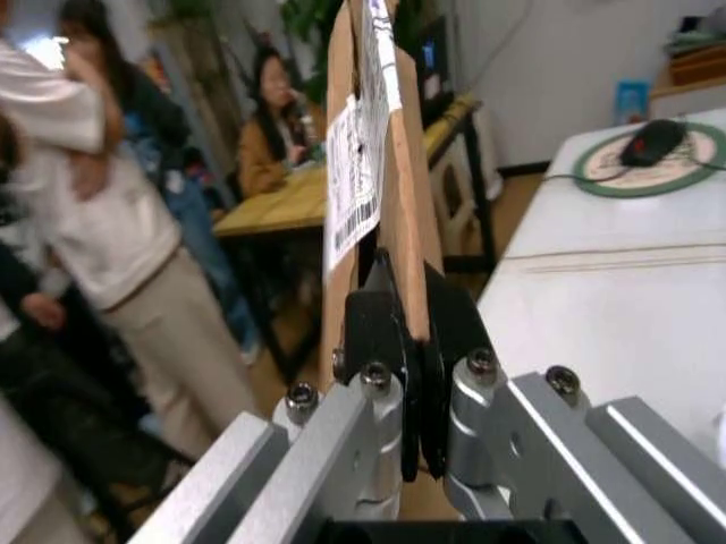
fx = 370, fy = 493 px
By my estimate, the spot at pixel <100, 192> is 0.96 m from the camera.
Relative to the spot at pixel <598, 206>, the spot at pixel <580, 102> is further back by 1.59 m.
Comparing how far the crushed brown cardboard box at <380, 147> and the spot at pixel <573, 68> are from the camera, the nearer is the crushed brown cardboard box at <380, 147>.
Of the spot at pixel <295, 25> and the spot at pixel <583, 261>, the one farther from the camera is the spot at pixel <295, 25>.
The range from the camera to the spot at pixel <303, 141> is 1.85 m.
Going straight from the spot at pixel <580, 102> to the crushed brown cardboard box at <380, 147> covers 2.53 m.
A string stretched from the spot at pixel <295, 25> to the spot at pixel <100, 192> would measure 1.71 m.
